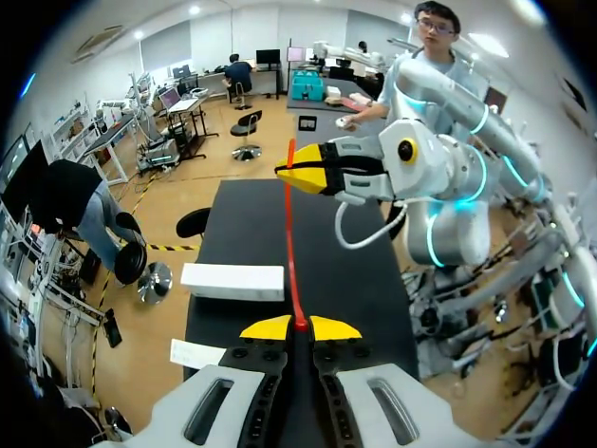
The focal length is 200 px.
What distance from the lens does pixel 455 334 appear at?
2.711ft

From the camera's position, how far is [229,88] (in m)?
3.021

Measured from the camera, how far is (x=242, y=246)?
2.169ft

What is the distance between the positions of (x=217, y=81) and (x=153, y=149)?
2.872 m

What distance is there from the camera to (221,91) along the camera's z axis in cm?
385.0

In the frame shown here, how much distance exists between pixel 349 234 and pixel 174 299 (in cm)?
136.3

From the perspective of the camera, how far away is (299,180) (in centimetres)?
19.3

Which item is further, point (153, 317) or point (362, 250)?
point (153, 317)

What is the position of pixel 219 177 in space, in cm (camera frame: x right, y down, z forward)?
(-89.3, -52.6, 212.3)

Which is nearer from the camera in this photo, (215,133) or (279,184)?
(279,184)

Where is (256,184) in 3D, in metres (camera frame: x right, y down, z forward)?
(-0.182, -0.172, 0.854)

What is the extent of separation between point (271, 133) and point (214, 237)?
8.278ft

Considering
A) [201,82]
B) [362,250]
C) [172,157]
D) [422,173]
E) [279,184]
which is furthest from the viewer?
[201,82]

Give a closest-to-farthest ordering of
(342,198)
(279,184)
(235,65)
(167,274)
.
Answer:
(342,198)
(279,184)
(167,274)
(235,65)

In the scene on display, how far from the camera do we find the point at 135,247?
1070mm

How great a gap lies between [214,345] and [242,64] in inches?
156.55

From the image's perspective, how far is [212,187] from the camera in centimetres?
202.1

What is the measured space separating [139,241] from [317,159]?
1479 millimetres

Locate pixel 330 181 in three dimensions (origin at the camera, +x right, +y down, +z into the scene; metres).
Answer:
(0.032, -0.042, 0.197)

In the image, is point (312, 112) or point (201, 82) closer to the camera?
point (312, 112)

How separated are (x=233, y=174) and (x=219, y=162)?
0.350 metres

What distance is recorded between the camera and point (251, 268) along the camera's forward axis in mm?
494

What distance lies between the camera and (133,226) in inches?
37.85
